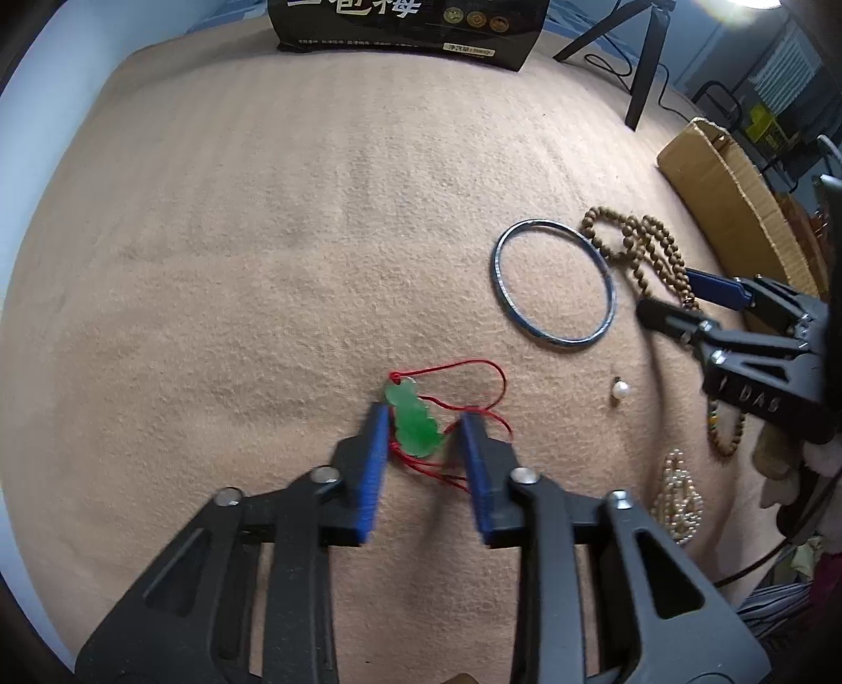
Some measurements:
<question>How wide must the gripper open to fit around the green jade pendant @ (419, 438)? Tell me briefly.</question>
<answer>The estimated width of the green jade pendant @ (419, 438) is 1.4 cm.</answer>
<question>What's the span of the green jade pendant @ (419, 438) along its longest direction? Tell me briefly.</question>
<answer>The estimated length of the green jade pendant @ (419, 438) is 3.2 cm.</answer>
